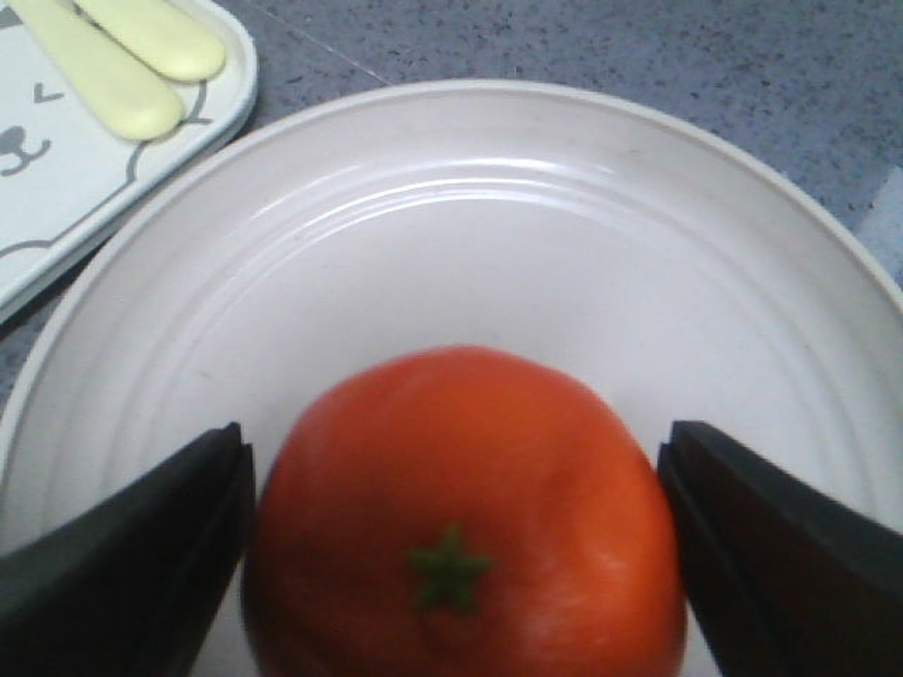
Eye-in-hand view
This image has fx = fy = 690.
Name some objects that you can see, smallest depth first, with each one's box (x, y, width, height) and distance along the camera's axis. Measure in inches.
- white plate: [0, 82, 903, 467], 7.2 in
- white tray: [0, 0, 257, 322], 7.7 in
- yellow plastic utensil: [6, 0, 177, 141], 7.9 in
- yellow plastic utensil: [75, 0, 151, 82], 8.3 in

